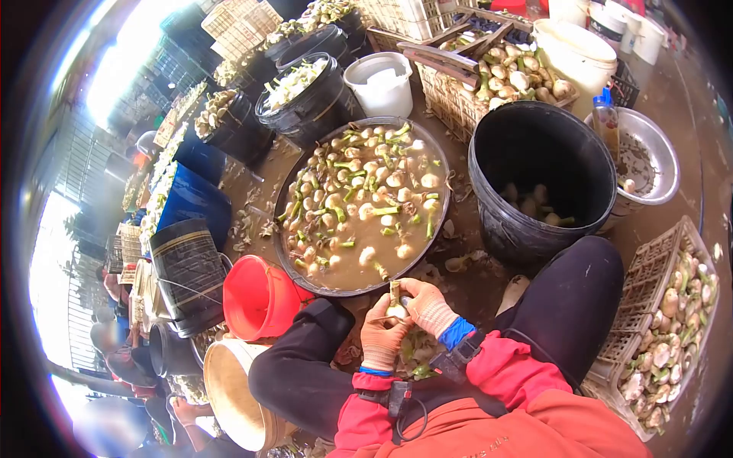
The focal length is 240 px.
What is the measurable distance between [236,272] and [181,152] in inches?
69.64

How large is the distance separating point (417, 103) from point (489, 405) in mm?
1091

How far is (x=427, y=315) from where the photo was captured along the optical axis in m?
0.372

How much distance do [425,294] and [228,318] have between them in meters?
0.664

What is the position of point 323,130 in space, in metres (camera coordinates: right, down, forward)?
(-0.248, -0.405, 0.824)

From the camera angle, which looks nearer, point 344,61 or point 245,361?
point 245,361

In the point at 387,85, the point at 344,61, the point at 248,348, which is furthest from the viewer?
the point at 344,61

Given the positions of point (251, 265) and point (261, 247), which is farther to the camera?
point (261, 247)

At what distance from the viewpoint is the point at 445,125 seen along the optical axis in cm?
88.2

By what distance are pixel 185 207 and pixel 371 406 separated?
1.259 m

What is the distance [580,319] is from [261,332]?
2.332 feet

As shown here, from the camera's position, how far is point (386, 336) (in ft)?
1.271

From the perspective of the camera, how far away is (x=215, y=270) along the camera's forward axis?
28.90 inches

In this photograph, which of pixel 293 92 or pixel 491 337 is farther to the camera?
pixel 293 92

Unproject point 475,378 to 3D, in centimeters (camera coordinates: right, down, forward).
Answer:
(13.6, 22.3, 30.3)

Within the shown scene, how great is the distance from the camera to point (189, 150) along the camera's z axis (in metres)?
1.487

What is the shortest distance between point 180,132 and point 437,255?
1.872 m

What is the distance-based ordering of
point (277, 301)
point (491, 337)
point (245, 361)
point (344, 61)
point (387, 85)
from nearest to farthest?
point (491, 337)
point (245, 361)
point (277, 301)
point (387, 85)
point (344, 61)

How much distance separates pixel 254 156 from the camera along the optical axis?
121.0 centimetres

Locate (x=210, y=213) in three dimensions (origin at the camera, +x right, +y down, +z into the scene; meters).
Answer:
(-1.029, -0.130, 1.087)

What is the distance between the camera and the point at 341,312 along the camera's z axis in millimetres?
616

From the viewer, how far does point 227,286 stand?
0.665 meters

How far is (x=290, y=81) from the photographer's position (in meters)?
0.730
